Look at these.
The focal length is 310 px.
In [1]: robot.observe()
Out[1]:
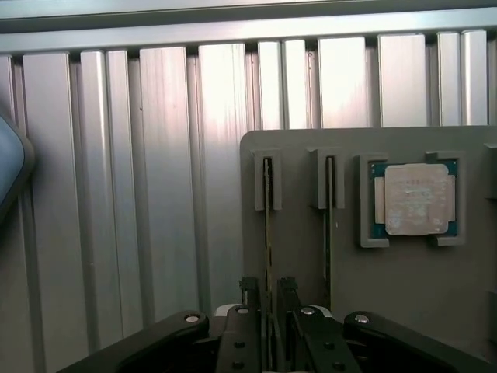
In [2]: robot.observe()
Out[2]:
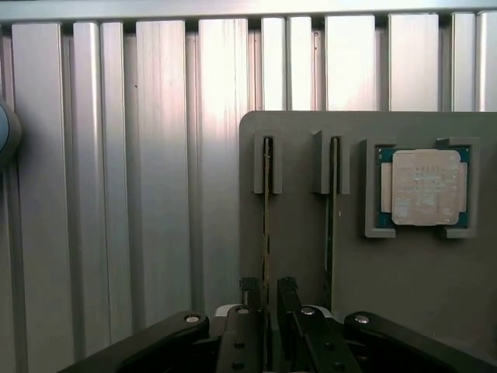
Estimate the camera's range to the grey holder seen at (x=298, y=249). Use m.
0.188 m.

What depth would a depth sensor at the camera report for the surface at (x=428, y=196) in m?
0.172 m.

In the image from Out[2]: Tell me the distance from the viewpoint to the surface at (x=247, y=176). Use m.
0.189 m.

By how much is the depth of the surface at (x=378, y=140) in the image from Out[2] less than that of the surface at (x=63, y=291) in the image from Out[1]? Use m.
0.036 m.

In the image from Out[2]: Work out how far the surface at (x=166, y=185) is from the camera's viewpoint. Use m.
0.196 m.

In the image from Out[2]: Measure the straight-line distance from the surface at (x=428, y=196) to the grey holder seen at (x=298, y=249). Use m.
0.080 m.

